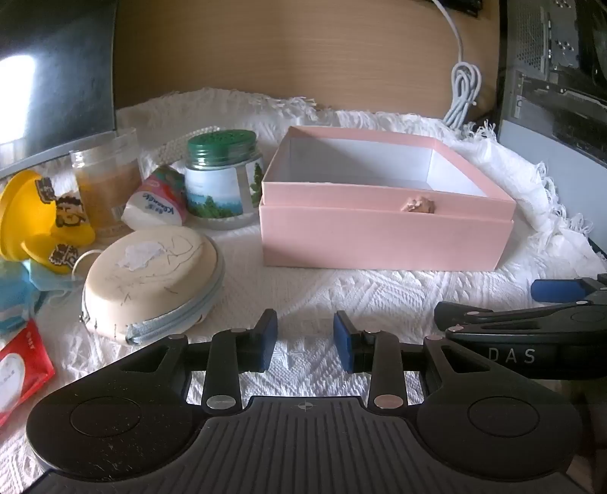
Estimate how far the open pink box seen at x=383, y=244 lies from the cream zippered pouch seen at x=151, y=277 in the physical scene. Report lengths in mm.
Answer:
150
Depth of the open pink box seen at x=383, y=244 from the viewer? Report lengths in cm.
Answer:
19.5
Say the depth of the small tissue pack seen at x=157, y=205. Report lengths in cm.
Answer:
21.9
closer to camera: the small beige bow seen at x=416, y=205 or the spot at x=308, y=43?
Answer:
small beige bow seen at x=416, y=205
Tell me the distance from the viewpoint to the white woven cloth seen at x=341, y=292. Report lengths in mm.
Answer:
189
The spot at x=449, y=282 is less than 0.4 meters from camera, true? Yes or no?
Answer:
Yes
